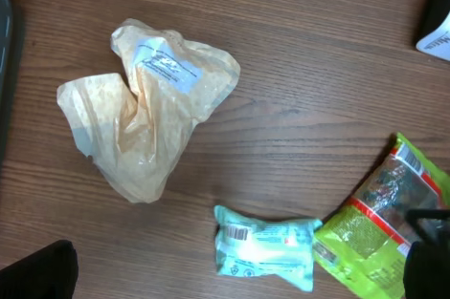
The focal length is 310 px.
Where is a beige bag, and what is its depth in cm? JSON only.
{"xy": [132, 124], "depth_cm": 30.3}
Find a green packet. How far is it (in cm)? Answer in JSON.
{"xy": [366, 237], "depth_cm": 36.2}
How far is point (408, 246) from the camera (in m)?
0.363
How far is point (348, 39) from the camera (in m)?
0.373
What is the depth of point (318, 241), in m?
0.369
